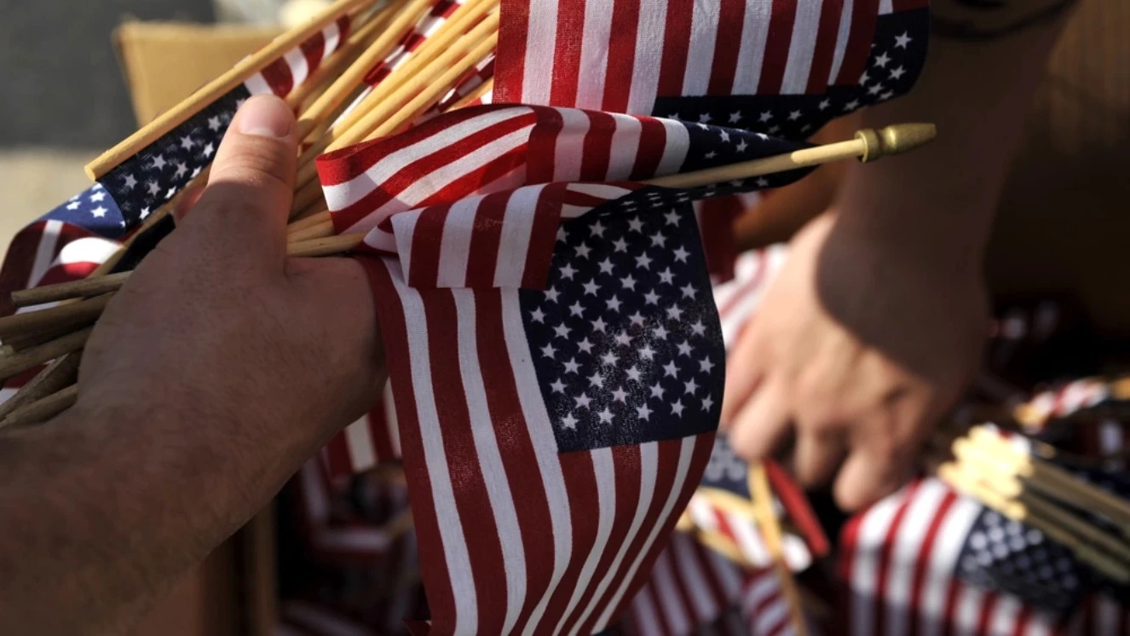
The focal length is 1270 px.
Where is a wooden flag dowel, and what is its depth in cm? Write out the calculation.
Location: (810, 155)
Edges: (645, 182), (935, 132)
Size in pixels = sqrt((935 - 645)**2 + (182 - 132)**2) = 294 px
True size ~ 11.5 cm
Distance from the camera = focal length * true size / size in pixels = 1270 * 11.5 / 294 = 49.7 cm
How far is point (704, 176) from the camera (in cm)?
49.7
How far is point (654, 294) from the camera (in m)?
0.516
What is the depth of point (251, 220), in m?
0.462
